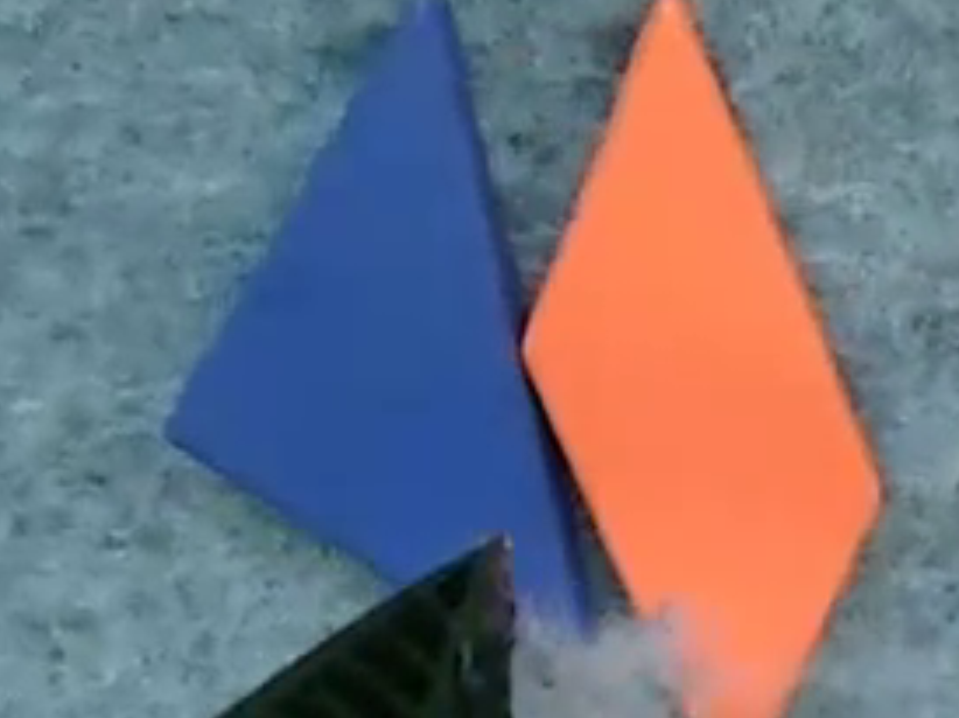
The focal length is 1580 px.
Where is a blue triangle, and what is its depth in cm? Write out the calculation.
Position in the image: (362, 397)
Edges: (187, 385), (521, 307)
Size in the image = √((521 - 187)² + (385 - 307)²) = 343 px
True size ≈ 3.1 cm
Distance = focal length × true size / size in the image = 1580 × 3.1 / 343 = 14.3 cm
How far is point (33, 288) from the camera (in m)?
0.149
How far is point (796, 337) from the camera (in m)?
0.136
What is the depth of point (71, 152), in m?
0.146
